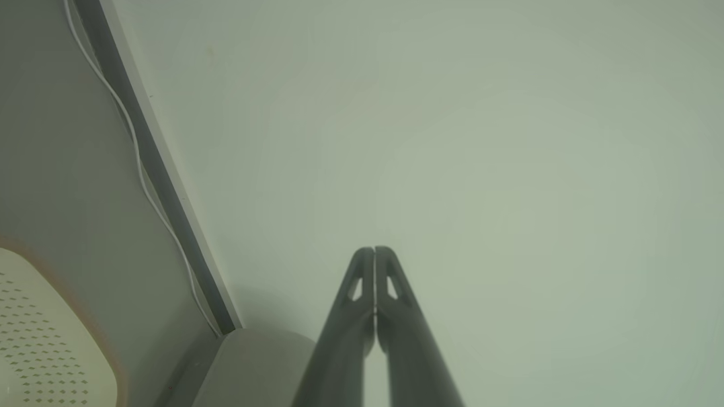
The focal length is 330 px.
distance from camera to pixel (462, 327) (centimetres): 87
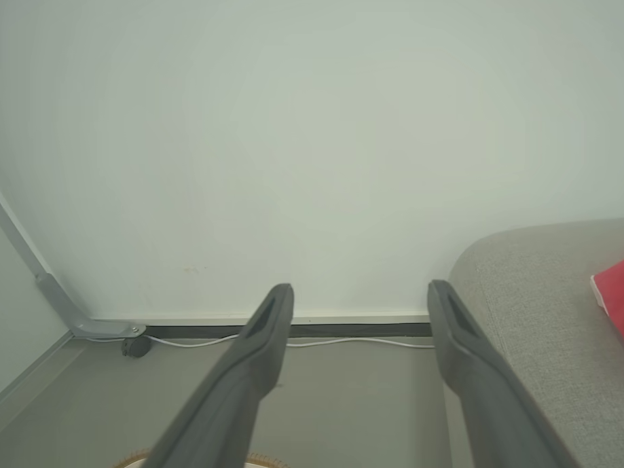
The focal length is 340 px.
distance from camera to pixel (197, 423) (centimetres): 6
